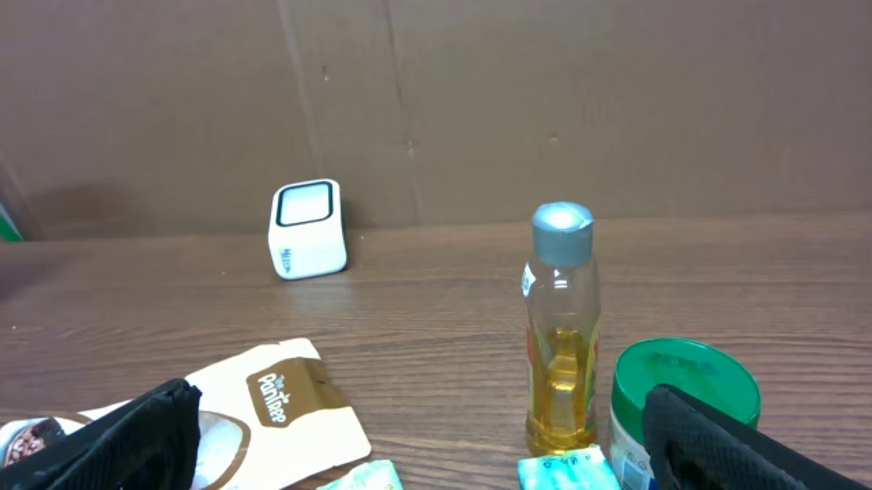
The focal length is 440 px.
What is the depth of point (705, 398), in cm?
20.7
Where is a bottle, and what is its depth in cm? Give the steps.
Position in the image: (562, 278)
Endpoints: (527, 329), (597, 327)
Size in the image = √((597 - 527)² + (329 - 327)²) = 70 px
Real size ≈ 3.8 cm
Depth = focal length · real size / size in the image = 440 · 3.8 / 70 = 23.9 cm
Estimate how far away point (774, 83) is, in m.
0.485
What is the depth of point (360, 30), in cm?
55.4
